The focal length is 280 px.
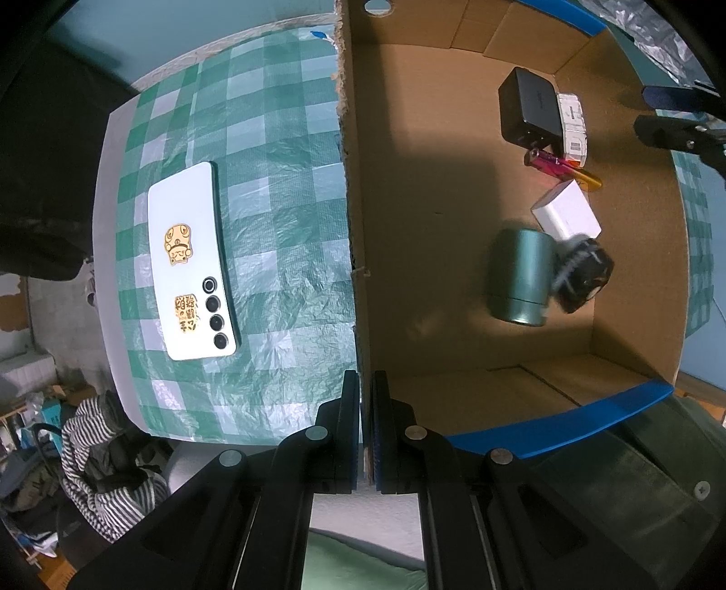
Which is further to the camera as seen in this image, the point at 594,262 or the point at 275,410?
the point at 275,410

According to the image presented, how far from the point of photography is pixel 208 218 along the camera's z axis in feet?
0.617

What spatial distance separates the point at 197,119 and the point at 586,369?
0.404 metres

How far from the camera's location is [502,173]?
0.184 metres

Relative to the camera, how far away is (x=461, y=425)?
129 millimetres

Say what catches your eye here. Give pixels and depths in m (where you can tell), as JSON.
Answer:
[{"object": "white phone", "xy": [193, 263], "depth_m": 0.192}, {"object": "green checked cloth", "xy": [282, 136], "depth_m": 0.185}, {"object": "cardboard box", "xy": [359, 254]}, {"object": "green tin", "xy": [522, 277], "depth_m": 0.157}]

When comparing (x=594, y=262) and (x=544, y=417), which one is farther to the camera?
(x=594, y=262)

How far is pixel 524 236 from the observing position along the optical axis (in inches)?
6.10

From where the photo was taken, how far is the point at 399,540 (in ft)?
1.697

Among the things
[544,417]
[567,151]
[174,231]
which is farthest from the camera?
[174,231]

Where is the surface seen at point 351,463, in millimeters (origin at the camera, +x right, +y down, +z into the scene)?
(-3, 46, 71)

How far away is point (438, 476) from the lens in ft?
0.195

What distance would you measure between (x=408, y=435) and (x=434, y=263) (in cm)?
14.1

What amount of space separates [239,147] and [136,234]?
0.422 ft

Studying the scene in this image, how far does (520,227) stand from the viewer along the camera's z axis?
189 mm

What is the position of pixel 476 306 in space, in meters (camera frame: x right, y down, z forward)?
(0.086, 0.001, 0.197)

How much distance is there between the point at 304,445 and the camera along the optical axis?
72 millimetres

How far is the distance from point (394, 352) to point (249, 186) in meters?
0.169
